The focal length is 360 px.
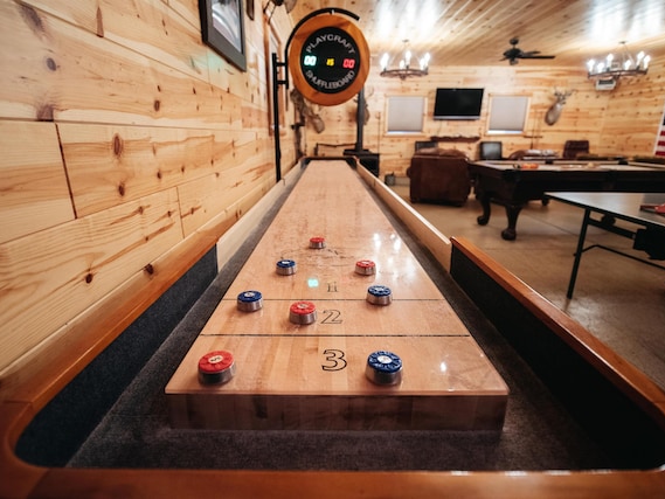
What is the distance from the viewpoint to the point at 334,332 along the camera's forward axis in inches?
31.8

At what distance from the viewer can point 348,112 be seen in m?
9.96

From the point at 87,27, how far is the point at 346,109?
9666 mm

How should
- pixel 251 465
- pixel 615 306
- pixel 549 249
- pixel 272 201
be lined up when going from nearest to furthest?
pixel 251 465
pixel 272 201
pixel 615 306
pixel 549 249

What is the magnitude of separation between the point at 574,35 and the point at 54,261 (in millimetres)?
9138

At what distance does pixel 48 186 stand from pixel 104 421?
1.61ft

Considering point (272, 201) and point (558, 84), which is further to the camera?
point (558, 84)

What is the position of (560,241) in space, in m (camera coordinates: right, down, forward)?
(2.99, -0.11, 4.81)

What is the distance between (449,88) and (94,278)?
10754 mm

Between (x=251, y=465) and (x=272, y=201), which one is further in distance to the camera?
(x=272, y=201)

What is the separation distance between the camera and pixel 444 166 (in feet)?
22.3

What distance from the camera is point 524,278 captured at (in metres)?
3.53

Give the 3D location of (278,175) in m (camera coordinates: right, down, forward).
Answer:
(-0.51, -0.70, 3.44)

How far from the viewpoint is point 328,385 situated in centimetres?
64

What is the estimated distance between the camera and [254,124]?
3.01 meters

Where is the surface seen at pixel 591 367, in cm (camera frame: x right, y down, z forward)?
(46, 21, 65)

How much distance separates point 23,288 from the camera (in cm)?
70

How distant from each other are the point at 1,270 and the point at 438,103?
422 inches

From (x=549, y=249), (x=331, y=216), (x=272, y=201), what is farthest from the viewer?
(x=549, y=249)

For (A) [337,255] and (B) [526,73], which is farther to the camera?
(B) [526,73]

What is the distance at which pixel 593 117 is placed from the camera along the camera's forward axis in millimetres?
10510

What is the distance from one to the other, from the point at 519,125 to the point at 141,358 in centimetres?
1178

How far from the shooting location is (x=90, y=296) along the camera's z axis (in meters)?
0.91
